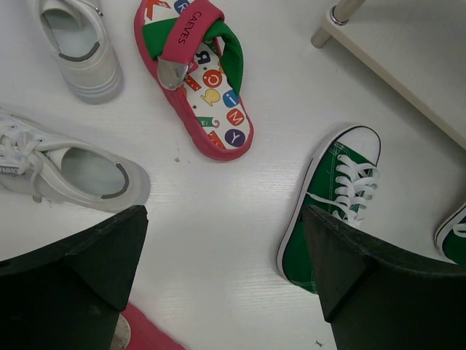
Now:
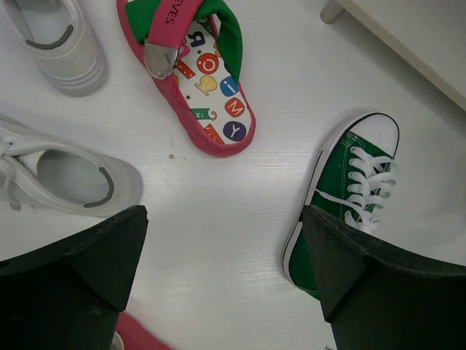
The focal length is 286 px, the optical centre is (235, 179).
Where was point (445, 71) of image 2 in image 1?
[419, 91]
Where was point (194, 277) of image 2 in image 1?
[194, 271]
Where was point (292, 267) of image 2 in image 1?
[285, 264]
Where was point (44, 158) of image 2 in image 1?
[66, 156]
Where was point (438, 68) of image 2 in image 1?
[413, 89]
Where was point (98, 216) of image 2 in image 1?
[109, 211]
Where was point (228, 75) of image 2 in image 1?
[230, 89]
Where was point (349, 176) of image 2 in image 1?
[337, 180]
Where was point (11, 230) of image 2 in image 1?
[28, 223]
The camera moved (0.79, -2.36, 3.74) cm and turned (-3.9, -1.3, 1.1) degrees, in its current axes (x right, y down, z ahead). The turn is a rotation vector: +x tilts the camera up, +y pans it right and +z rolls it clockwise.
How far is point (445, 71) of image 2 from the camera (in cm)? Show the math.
Match in image 1: (419, 91)
Lens distortion: small
Without the rotation = (419, 91) rotated by (3.9, 1.3, -1.1) degrees = (431, 64)
Disparity in x = 431 − 445 = -14 px
Pixels from centre = 431 − 235 = 196 px
Depth = (focal length × move right − pixels from centre × move ahead) ÷ disparity = (286 × 0.79 − 196 × 3.74) ÷ (-14) = (225.94 − 733.04) ÷ (-14) = -507.1 ÷ (-14) = 36.2 cm
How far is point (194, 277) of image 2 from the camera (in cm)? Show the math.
Match in image 1: (194, 271)
Lens distortion: small
Without the rotation = (194, 271) rotated by (3.9, 1.3, -1.1) degrees = (203, 250)
Disparity in y = 250 − 277 = -27 px
Pixels from centre = 250 − 179 = 71 px
Depth = (focal length × move down − pixels from centre × move ahead) ÷ disparity = (286 × (-2.36) − 71 × 3.74) ÷ (-27) = (-674.96 − 265.54) ÷ (-27) = -940.5 ÷ (-27) = 34.8 cm
